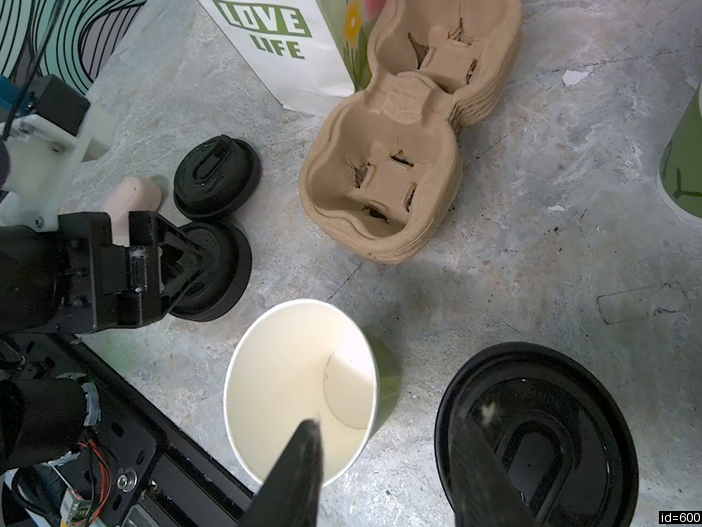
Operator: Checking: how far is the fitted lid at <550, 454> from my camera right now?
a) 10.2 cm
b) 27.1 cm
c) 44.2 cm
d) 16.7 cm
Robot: d)
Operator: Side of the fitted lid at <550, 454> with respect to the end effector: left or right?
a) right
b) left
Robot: a)
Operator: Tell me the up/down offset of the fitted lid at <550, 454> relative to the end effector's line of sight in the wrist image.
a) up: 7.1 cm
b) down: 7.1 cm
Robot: b)
